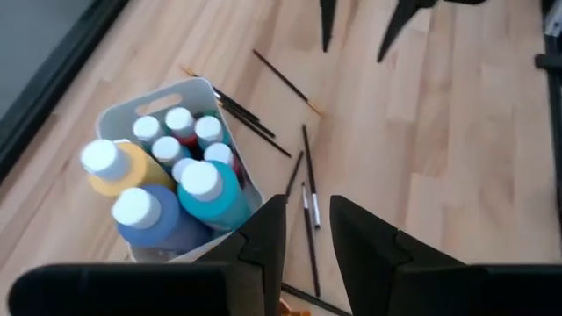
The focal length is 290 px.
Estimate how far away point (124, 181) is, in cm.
23.1
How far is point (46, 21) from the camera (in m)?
0.467
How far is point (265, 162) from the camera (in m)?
0.392
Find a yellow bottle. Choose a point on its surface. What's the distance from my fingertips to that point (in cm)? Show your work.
Where the fingertips would meet: pixel (309, 210), depth ≈ 11.0 cm
Yellow bottle: pixel (121, 168), depth ≈ 22.4 cm
Ahead = object depth - fingertip depth = 22.4 - 11.0 = 11.4 cm
Right of the fingertips ≈ -13.8 cm
Down from the fingertips ≈ -1.3 cm
Distance = √(ahead² + right² + down²) = √(11.4² + (-13.8)² + (-1.3)²) = 17.9 cm
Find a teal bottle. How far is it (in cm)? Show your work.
Position in the image: (212, 197)
Opposite edges: (185, 208), (238, 185)
Size in the image = √((238 - 185)² + (208 - 185)²) = 58 px
Real size ≈ 4.6 cm
Depth = focal length × real size / size in the image = 290 × 4.6 / 58 = 23.0 cm
